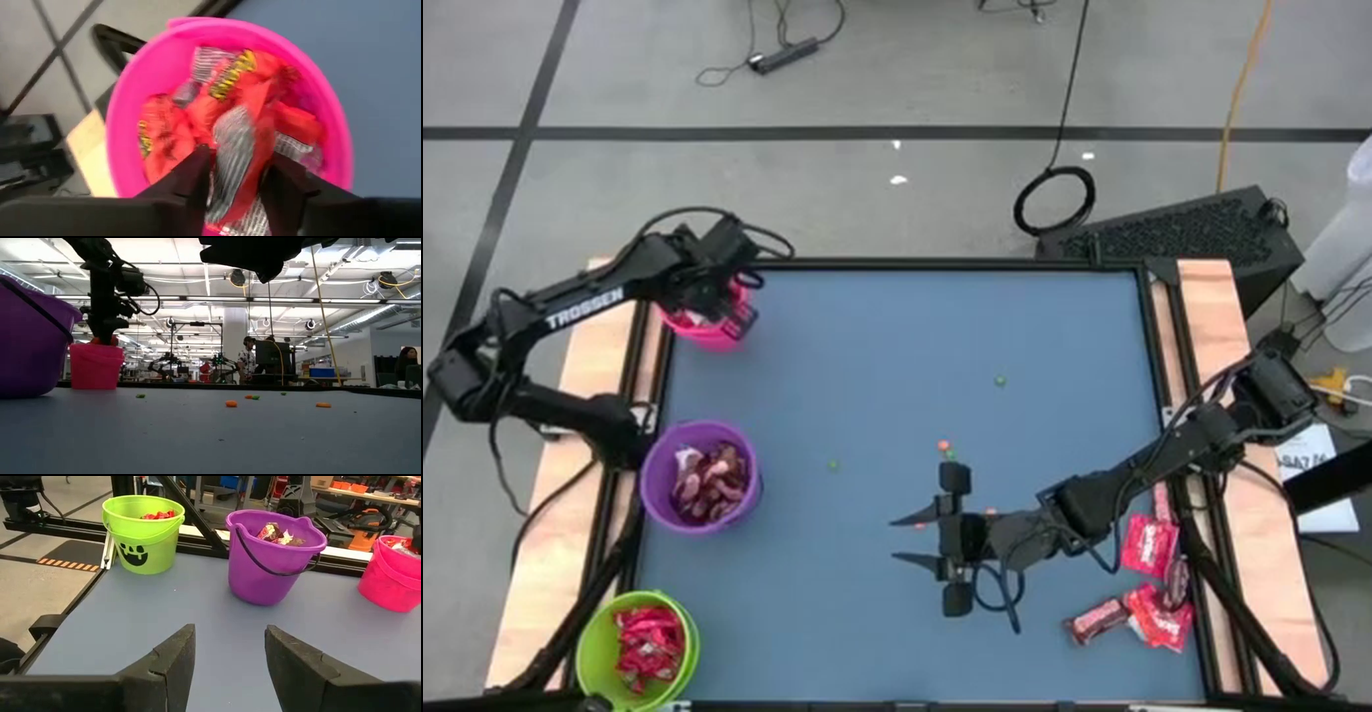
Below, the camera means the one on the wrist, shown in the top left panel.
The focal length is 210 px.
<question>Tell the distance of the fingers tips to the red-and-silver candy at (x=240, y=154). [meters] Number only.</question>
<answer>0.027</answer>
